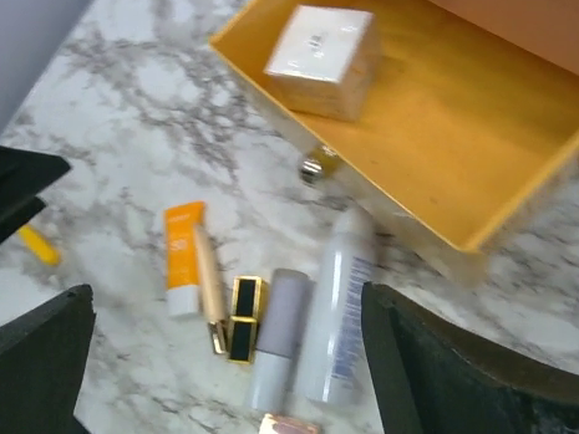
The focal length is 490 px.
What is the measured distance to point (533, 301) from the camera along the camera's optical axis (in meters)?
0.37

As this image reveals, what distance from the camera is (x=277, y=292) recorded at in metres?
0.41

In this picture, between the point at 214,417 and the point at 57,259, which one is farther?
the point at 57,259

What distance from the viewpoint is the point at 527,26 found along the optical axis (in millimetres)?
238

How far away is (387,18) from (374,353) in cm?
30.6

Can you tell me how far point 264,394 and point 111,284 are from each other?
0.22 meters

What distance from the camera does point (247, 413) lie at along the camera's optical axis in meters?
0.41

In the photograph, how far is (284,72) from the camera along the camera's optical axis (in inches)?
12.99

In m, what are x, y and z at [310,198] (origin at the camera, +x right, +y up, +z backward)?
(0.019, 0.017, -0.459)

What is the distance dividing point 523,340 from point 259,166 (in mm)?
275

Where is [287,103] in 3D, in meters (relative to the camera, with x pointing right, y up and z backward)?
(-0.003, 0.084, -0.367)

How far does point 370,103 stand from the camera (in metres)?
0.36

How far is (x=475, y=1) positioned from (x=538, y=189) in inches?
3.85

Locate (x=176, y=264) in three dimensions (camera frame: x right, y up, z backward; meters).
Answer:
(-0.108, -0.045, -0.458)

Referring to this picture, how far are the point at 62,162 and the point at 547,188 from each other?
12.64 inches

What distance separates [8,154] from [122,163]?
21.9cm

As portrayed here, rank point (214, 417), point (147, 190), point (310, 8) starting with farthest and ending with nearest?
point (147, 190) > point (214, 417) > point (310, 8)

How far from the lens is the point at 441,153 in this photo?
327mm

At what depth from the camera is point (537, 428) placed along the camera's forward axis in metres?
0.06

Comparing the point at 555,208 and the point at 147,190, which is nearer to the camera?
the point at 555,208

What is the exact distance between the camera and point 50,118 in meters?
0.62

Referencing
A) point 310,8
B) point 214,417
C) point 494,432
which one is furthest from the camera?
point 214,417

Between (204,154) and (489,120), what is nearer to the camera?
(489,120)
